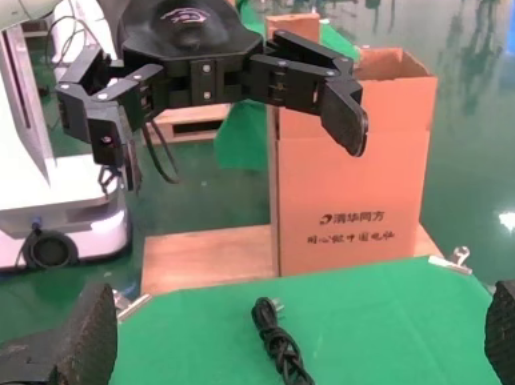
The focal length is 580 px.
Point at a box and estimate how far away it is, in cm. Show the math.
Location: (348, 197)
Edges: (274, 164), (426, 157)
Span in pixels = √((426 − 274)² + (164 − 157)²) = 152 px
Physical span ≈ 35.4 cm
Depth = focal length × physical span ÷ span in pixels = 580 × 35.4 ÷ 152 = 135.1 cm
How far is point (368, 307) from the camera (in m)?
0.923
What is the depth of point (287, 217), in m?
1.419
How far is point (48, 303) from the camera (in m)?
1.859
